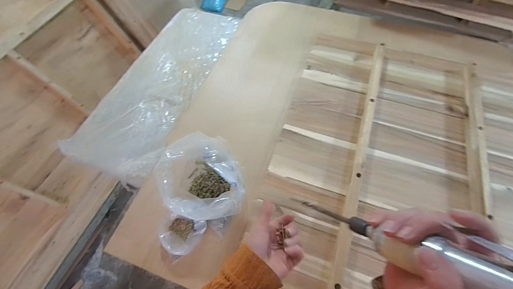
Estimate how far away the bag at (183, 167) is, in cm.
56.9
